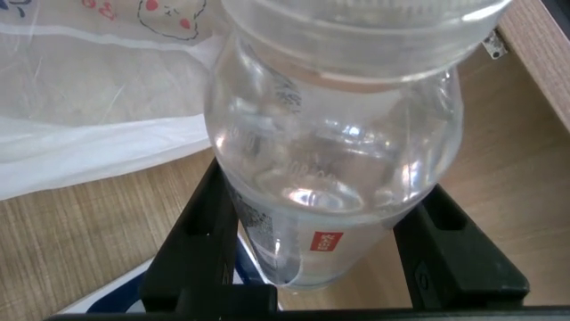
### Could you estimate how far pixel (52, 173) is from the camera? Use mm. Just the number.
188

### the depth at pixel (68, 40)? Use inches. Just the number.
8.8

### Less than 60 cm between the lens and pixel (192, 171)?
Yep

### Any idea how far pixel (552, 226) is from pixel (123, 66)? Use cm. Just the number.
42.9

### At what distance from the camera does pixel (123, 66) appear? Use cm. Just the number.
25.1

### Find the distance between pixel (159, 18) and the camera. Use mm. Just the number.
296

